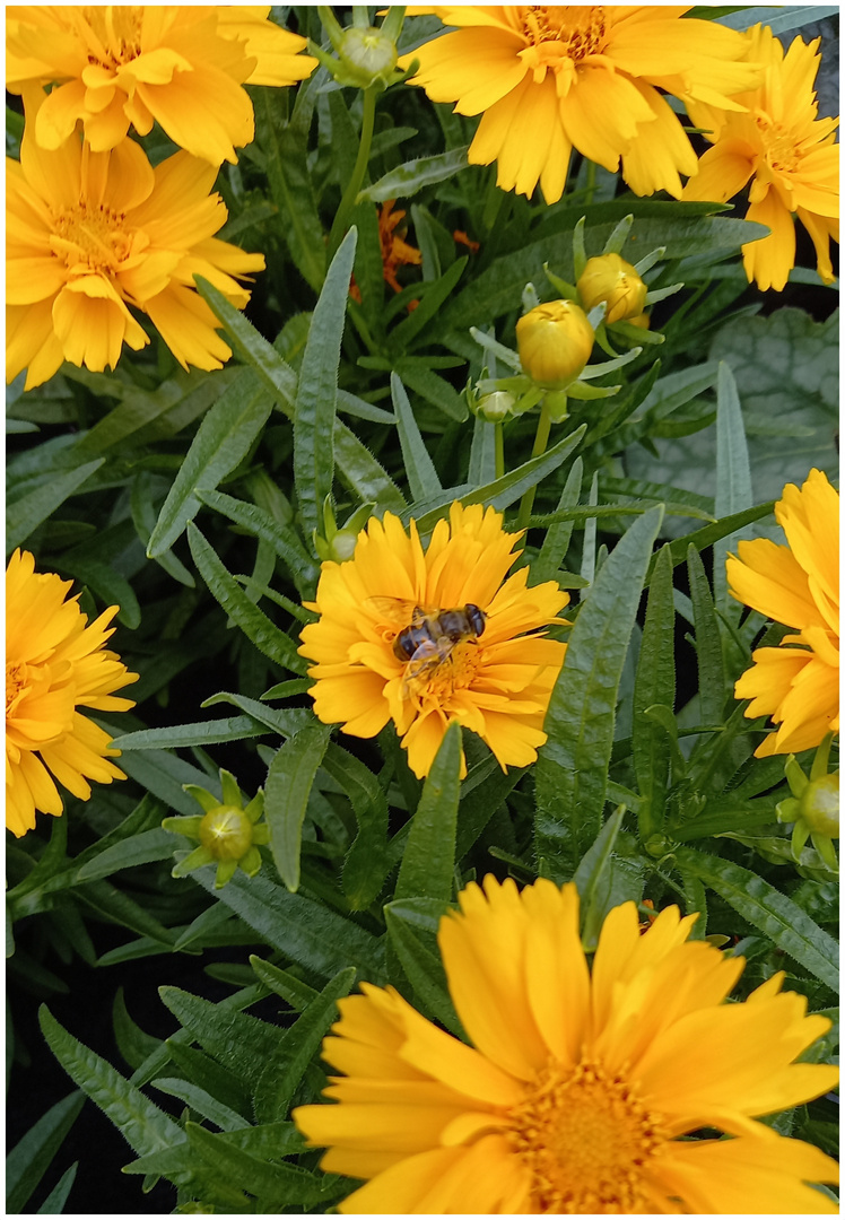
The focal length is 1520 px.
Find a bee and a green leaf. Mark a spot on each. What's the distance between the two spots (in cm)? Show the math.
Bee: pixel (432, 634), depth: about 19.2 cm
Green leaf: pixel (590, 705), depth: about 18.8 cm
Offset in the image plane: about 2.2 cm
Depth offset = 19.2 - 18.8 = 0.4 cm
Total distance = sqrt(offset in the image plane^2 + depth offset^2) = sqrt(2.2^2 + 0.4^2) = 2.2 cm
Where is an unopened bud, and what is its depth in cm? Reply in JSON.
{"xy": [554, 343], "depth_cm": 19.3}
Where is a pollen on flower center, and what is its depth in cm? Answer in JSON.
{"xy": [584, 1141], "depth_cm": 16.7}
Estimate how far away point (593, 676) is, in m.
0.187
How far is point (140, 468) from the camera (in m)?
0.257
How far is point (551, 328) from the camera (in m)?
0.193
